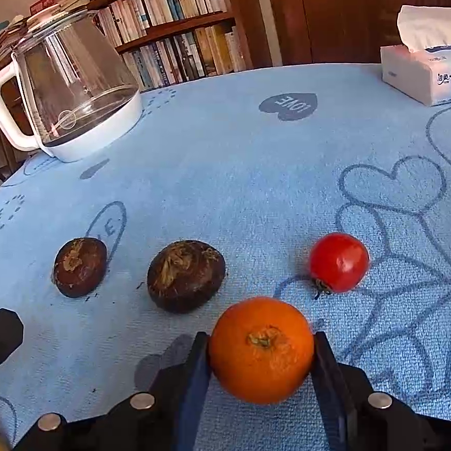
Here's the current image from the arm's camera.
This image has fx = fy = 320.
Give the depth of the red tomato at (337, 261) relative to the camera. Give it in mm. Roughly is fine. About 138mm
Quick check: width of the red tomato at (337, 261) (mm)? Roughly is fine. About 28mm
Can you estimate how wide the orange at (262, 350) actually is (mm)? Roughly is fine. About 36mm
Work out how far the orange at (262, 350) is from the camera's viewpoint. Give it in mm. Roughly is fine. About 99mm
